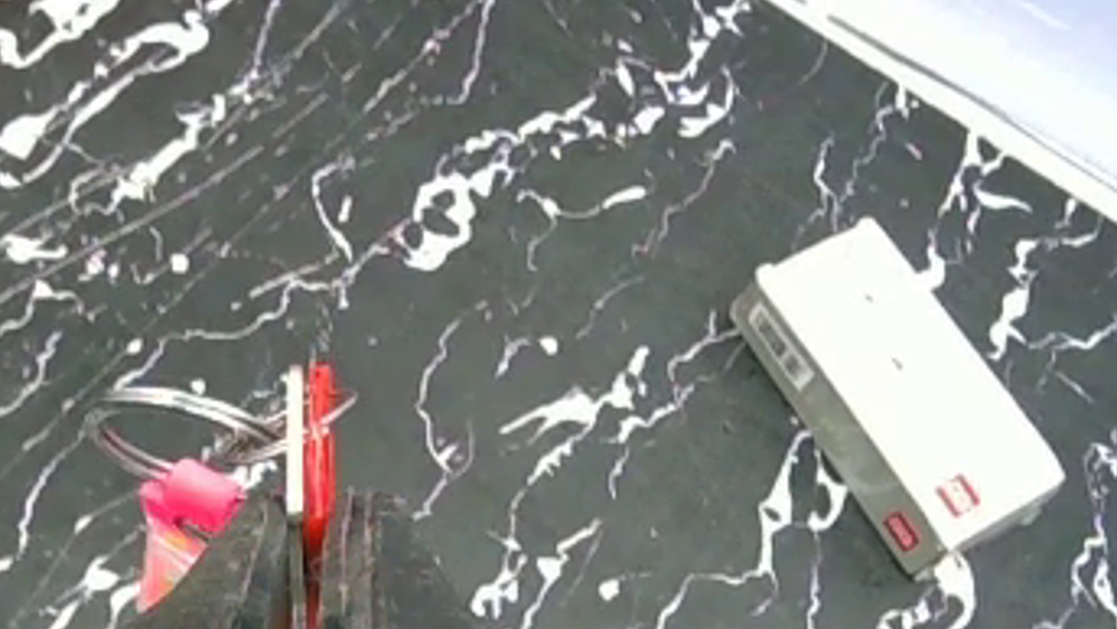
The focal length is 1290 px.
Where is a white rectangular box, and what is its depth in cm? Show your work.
Location: (942, 461)
Opposite edges: (801, 251), (993, 534)
Apparent size = sqrt((993 - 801)^2 + (534 - 251)^2) = 342 px
Actual size ≈ 11.4 cm
Distance = focal length * actual size / apparent size = 1290 * 11.4 / 342 = 43.0 cm
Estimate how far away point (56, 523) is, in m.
0.42
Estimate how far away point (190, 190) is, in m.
0.47
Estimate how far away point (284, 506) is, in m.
0.14
